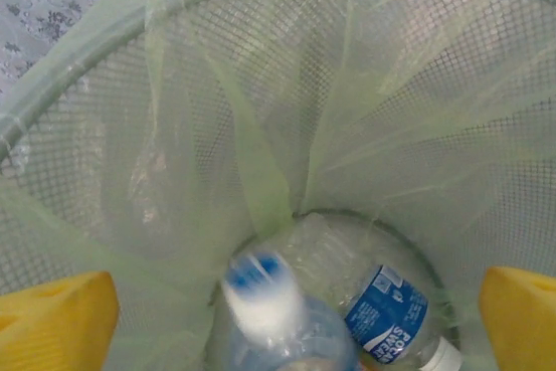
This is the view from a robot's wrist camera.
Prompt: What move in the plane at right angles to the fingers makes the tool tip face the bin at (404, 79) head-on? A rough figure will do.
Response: Correction is 2 inches to the right and 1 inch up.

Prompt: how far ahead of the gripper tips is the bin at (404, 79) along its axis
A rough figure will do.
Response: 5 inches from the fingertips.

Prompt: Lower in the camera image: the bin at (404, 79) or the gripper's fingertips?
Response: In the camera image, the gripper's fingertips appear lower than the bin at (404, 79).

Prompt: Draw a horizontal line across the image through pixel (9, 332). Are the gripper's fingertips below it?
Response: No.

